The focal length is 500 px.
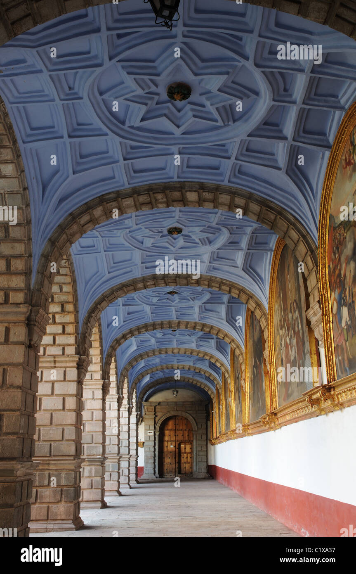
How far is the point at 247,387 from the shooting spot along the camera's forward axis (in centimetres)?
1605

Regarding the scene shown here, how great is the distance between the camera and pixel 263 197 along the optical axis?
30.8 feet

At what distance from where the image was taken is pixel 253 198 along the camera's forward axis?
9445mm

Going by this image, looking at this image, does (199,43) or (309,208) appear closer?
(199,43)

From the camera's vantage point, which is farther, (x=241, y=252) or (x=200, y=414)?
(x=200, y=414)

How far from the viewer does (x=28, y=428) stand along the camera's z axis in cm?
788

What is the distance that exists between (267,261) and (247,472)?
24.4 ft

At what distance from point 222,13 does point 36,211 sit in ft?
14.3

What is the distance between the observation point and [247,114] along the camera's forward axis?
781cm

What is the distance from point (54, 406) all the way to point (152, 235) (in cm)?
456

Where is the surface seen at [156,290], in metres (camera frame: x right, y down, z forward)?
(-0.69, 0.13, 16.23)

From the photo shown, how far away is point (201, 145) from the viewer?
855 centimetres

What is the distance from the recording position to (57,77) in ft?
22.7

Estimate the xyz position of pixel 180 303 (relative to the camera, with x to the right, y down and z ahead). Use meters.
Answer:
(0.08, 0.57, 17.16)

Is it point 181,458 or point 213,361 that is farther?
point 181,458

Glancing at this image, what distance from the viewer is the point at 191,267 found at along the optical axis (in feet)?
45.3

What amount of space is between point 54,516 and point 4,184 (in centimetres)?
685

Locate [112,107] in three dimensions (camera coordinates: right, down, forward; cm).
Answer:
(-99, -273, 768)

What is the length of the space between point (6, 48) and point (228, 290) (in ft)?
29.7

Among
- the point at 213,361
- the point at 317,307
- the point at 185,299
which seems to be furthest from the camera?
the point at 213,361

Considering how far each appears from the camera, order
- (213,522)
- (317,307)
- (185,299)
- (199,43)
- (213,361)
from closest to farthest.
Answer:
(199,43), (317,307), (213,522), (185,299), (213,361)

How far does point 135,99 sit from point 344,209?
3.44m

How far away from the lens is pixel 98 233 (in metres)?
11.8
